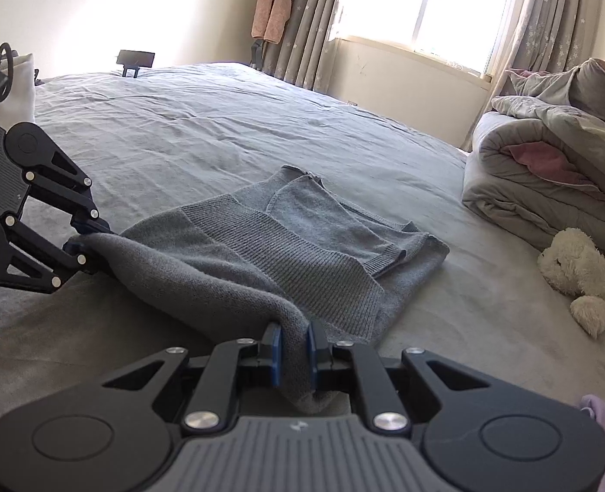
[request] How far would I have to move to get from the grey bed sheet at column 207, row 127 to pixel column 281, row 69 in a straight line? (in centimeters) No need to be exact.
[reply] ~231 centimetres
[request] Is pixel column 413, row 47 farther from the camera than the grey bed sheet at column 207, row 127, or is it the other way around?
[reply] pixel column 413, row 47
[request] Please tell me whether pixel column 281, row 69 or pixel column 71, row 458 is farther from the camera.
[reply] pixel column 281, row 69
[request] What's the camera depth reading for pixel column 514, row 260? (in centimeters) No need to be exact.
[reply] ~46 centimetres
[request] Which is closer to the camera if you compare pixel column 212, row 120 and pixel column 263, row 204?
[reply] pixel column 263, row 204
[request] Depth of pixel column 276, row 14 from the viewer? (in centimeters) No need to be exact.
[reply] ~215 centimetres
